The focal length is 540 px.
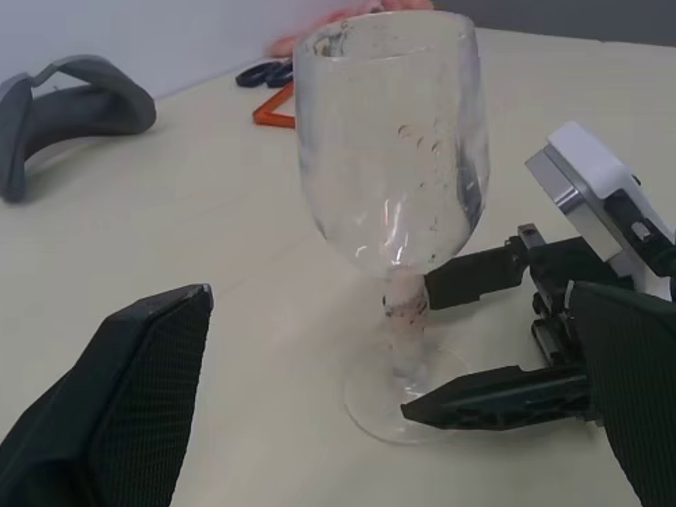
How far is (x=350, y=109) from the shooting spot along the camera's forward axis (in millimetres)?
159

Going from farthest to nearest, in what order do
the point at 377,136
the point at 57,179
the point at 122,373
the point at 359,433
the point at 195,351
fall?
1. the point at 57,179
2. the point at 359,433
3. the point at 377,136
4. the point at 195,351
5. the point at 122,373

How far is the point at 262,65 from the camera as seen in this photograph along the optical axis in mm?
746

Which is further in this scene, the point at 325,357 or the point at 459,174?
the point at 325,357

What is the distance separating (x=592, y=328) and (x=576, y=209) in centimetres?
13.6

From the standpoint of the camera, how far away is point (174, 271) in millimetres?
375

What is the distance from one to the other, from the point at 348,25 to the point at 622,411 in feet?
0.474

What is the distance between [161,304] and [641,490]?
0.078 m

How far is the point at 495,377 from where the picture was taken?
21.8cm

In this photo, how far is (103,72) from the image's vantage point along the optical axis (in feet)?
1.804

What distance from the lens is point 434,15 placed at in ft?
0.575

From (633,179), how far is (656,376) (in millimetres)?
157

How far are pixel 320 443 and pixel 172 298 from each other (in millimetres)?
181

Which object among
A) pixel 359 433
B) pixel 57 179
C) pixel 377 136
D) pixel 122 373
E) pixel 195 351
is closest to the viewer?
pixel 122 373

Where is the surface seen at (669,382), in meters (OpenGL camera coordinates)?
(0.045, -0.018, -0.071)

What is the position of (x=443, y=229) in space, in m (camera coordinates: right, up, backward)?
(0.036, 0.008, -0.183)

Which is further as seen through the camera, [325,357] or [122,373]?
[325,357]

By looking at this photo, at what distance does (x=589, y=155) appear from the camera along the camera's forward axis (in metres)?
0.210

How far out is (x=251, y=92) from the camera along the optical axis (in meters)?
0.682

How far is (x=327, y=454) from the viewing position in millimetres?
245

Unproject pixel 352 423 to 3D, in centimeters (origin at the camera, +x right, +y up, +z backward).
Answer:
(0.7, -8.1, -25.6)

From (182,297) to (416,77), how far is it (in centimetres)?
9.7

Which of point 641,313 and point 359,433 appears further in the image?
point 359,433
